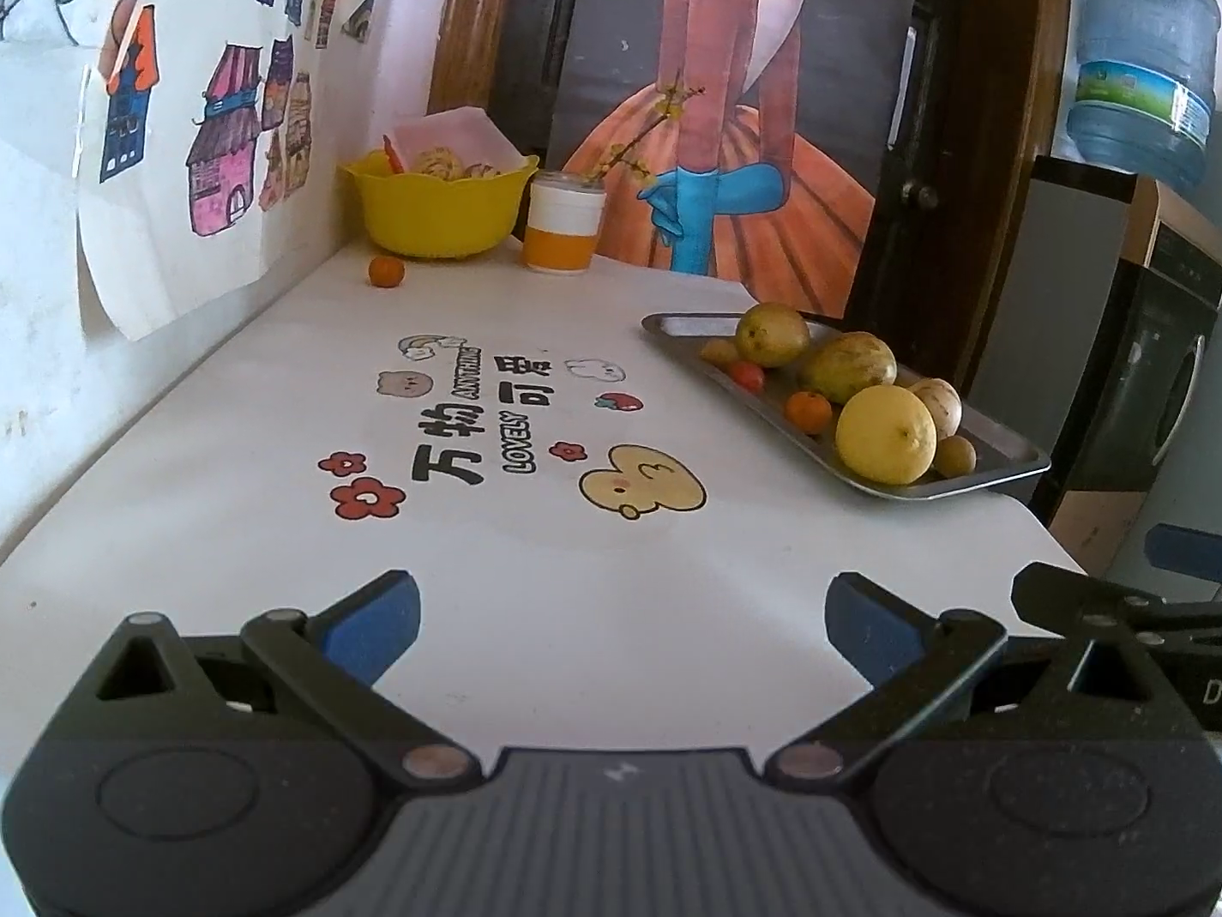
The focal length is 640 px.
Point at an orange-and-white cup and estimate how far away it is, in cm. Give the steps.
Location: (562, 225)
Opposite edges: (528, 218), (599, 229)
Size in the image = sqrt((599 - 528)**2 + (229 - 218)**2) = 72 px
Physical size ~ 7.6 cm
Distance from the camera = focal length * physical size / size in the image = 640 * 7.6 / 72 = 67.6 cm
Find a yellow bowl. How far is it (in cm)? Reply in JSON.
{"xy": [438, 206], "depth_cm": 56.9}
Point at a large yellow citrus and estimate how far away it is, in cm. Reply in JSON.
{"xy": [886, 433], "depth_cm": 29.4}
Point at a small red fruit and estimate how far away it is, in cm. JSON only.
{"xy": [747, 377], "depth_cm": 41.6}
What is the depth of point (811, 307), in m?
1.129
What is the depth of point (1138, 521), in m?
0.837
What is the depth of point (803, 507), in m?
0.300
